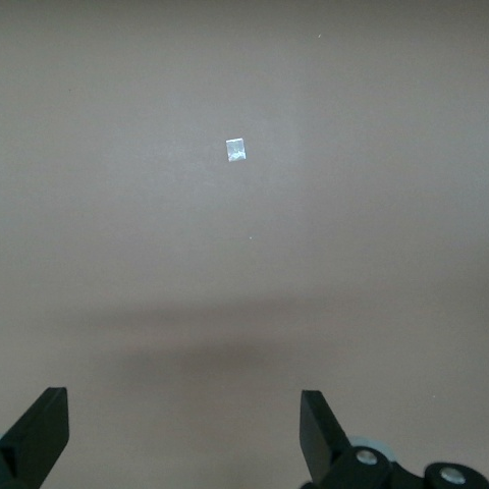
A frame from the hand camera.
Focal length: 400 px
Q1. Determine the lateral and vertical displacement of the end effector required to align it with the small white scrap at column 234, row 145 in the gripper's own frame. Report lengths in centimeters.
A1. 4.4 centimeters to the right, 17.2 centimeters up

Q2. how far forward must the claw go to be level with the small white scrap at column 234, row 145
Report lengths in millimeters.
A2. 404 millimeters

